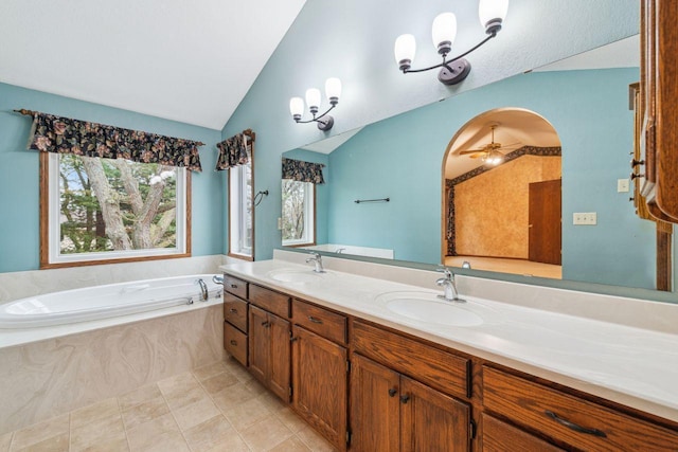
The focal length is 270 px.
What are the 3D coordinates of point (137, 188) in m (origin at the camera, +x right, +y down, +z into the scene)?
(-2.32, -0.43, 3.16)

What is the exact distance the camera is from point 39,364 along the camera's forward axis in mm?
1706

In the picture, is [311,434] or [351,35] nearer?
[311,434]

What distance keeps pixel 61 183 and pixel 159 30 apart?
177 cm

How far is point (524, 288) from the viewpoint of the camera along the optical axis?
3.94 feet

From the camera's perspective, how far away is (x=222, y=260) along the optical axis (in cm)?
358

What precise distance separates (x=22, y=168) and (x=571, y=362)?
12.8 ft

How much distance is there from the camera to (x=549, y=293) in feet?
3.74

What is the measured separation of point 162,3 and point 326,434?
3.18 metres

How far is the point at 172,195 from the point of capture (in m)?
3.37

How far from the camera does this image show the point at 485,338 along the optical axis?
0.89 meters

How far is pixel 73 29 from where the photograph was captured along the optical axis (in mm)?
2145

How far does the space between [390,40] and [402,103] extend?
16.8 inches

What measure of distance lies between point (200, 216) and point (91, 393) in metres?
2.06

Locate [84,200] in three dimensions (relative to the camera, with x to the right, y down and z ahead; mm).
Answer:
(-2622, -262, 2828)

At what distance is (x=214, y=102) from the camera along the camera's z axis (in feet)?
10.3

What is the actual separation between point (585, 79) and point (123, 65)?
3358mm

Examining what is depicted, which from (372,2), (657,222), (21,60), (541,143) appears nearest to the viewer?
(657,222)

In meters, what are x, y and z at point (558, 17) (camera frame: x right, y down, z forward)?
(0.90, -0.86, 1.13)

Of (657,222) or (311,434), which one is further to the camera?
(311,434)

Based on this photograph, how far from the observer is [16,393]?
1.64 meters

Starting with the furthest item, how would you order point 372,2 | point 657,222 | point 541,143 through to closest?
point 372,2
point 541,143
point 657,222

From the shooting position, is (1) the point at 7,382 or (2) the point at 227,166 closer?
(1) the point at 7,382
